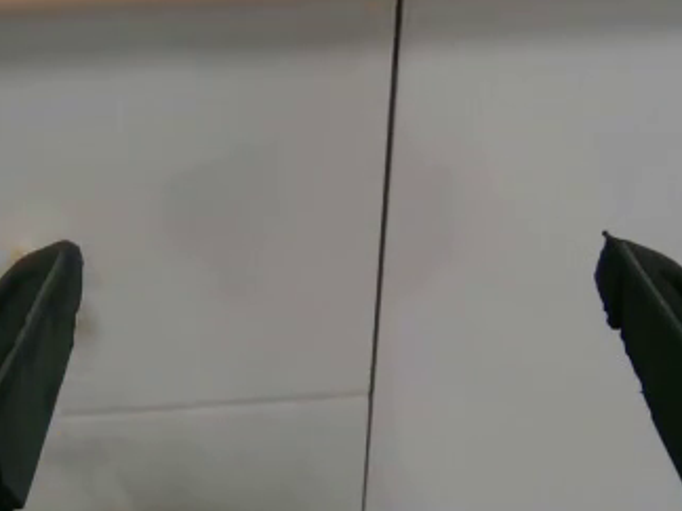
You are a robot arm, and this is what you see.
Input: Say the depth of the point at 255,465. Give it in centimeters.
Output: Approximately 40.7 centimeters.
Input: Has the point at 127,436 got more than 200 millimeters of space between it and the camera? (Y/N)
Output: Y.
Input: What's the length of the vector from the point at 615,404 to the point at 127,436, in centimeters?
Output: Approximately 28.9 centimeters.
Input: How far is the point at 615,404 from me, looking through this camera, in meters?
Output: Approximately 0.426 meters.
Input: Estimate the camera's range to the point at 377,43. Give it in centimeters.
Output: Approximately 23.7 centimeters.
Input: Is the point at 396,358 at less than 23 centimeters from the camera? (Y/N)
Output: N.
